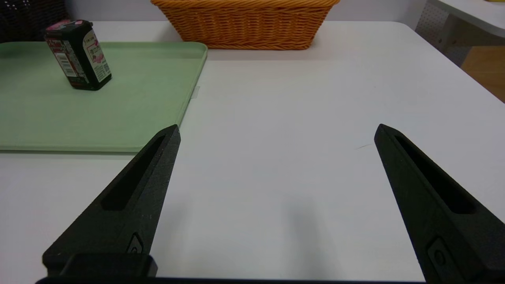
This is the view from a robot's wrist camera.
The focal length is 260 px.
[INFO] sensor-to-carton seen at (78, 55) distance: 31.4 centimetres
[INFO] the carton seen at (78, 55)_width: 5.5 centimetres
